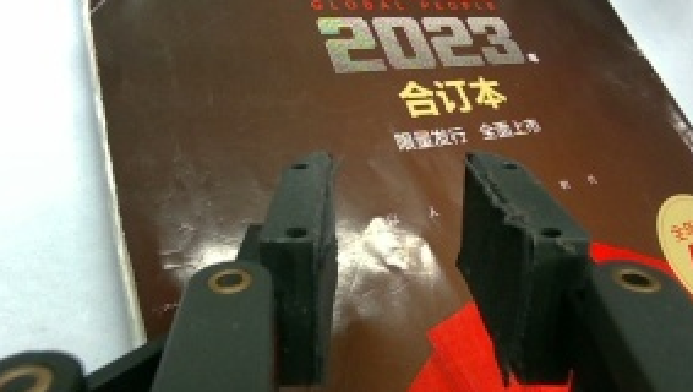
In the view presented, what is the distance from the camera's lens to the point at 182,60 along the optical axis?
146 millimetres

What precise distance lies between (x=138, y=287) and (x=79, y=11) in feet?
0.273

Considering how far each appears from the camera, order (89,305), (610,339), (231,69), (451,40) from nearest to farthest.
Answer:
(610,339) < (89,305) < (231,69) < (451,40)

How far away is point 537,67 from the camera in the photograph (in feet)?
0.650

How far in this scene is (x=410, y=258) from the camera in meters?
0.144

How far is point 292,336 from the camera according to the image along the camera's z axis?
0.076 metres

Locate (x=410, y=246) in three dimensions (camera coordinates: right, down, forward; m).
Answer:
(0.017, 0.013, 0.145)

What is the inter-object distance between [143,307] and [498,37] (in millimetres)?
155

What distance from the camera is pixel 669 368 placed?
2.12 inches

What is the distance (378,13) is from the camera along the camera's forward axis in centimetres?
18.1

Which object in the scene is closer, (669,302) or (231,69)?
(669,302)

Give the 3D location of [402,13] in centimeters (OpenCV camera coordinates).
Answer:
(2.0, -6.5, 18.5)

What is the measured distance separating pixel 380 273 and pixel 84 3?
108 millimetres

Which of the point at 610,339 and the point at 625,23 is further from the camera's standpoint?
the point at 625,23

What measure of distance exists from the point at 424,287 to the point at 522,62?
0.104 m

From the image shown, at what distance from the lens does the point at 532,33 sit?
20.6cm

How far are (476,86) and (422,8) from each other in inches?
1.43

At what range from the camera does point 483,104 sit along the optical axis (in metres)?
0.179

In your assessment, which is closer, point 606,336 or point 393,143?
point 606,336

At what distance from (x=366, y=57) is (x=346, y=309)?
0.082 meters

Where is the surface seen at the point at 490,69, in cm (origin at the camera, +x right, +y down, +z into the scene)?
(5.2, -4.6, 18.8)

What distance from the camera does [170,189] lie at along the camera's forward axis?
0.128m

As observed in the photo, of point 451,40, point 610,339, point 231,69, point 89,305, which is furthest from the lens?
point 451,40
